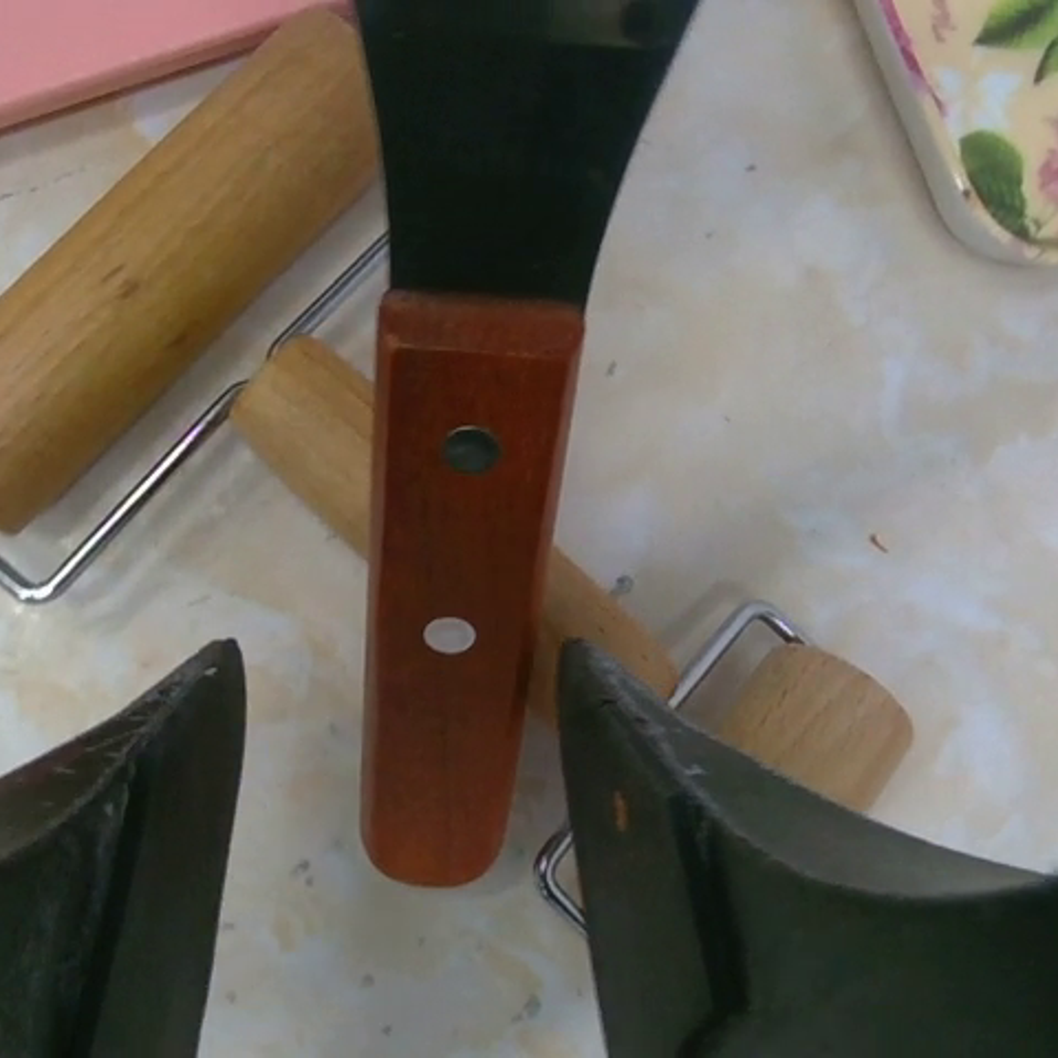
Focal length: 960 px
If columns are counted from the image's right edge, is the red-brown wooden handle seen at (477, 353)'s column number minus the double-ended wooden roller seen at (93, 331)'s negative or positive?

negative

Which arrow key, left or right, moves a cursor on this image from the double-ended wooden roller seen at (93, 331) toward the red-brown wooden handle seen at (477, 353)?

right

